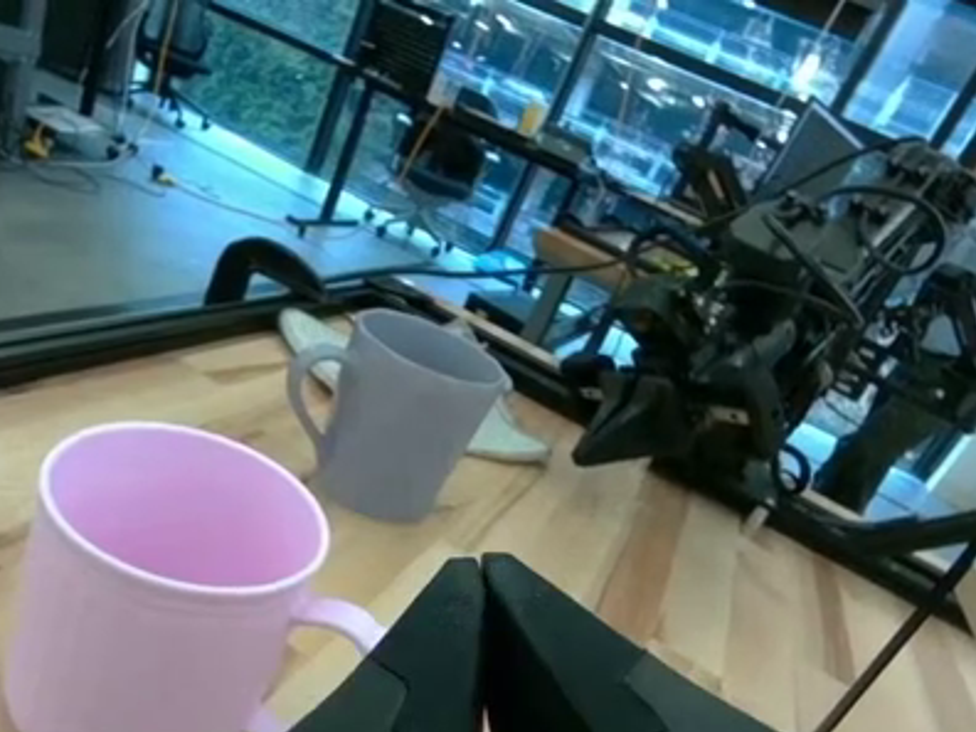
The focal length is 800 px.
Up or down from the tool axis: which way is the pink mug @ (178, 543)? Down.
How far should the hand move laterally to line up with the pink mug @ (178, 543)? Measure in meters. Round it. 0.09 m left.
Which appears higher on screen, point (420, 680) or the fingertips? The fingertips.
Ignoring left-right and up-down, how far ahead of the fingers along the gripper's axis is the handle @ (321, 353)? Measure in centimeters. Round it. Approx. 32 cm.
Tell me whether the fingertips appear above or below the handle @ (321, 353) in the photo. Below.
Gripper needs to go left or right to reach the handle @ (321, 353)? Left.
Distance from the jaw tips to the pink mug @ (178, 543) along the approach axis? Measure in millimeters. Approx. 154 mm.
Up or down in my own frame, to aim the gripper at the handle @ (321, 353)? Down.
